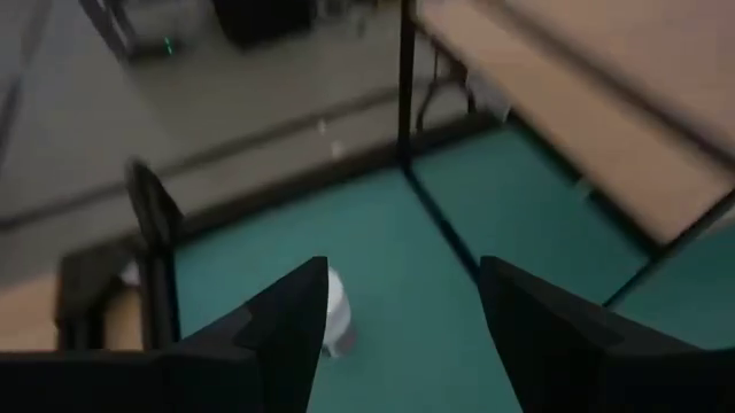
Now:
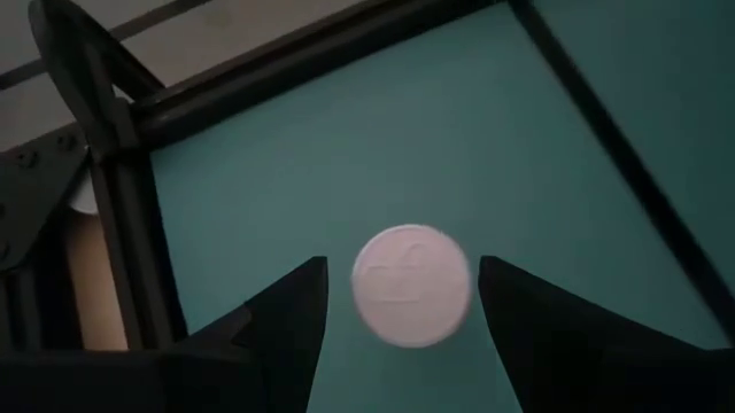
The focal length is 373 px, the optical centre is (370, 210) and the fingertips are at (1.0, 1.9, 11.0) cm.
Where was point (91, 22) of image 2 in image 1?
[152, 174]
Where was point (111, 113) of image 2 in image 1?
[159, 225]
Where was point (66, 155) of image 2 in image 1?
[123, 248]
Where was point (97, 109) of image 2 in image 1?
[150, 222]
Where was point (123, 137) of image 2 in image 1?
[164, 238]
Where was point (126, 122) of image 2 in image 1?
[166, 230]
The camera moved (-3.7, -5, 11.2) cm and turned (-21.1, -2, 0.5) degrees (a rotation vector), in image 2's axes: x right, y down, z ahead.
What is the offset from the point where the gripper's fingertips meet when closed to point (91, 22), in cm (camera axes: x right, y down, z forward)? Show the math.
In image 1: (152, 174)
Lens distortion: small
Corrected for the turn = (152, 174) rotated by (21.1, 2, -0.5) degrees = (145, 28)
Parallax in x = 145 - 91 = 54 px
Pixels from centre = 145 - 370 = -225 px
Depth = (focal length * move right - pixels from centre * move ahead) / parallax = (373 * (-3.7) - (-225) * 11.2) / 54 = (-1380.1 - (-2520)) / 54 = 1139.9 / 54 = 21.1 cm
Right of the camera ≈ -16.0 cm
Down from the camera ≈ -10.8 cm
Offset = (right, down, depth) - fingertips = (-16.0, -10.8, 21.1) - (1.0, 1.9, 11.0) = (-17.0, -12.7, 10.1) cm
Would closing now pinch that exact spot? no
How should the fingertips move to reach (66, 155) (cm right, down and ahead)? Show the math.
In image 1: (123, 248)
Lens distortion: small
Corrected for the turn = (123, 248) rotated by (21.1, 2, -0.5) degrees = (134, 111)
Parallax in x = 134 - 66 = 68 px
Pixels from centre = 134 - 370 = -236 px
Depth = (focal length * move right - pixels from centre * move ahead) / parallax = (373 * (-3.7) - (-236) * 11.2) / 68 = (-1380.1 - (-2643.2)) / 68 = 1263.1 / 68 = 18.6 cm
Right of the camera ≈ -15.4 cm
Down from the camera ≈ -2.8 cm
Offset = (right, down, depth) - fingertips = (-15.4, -2.8, 18.6) - (1.0, 1.9, 11.0) = (-16.4, -4.7, 7.6) cm
Would closing now pinch that exact spot? no
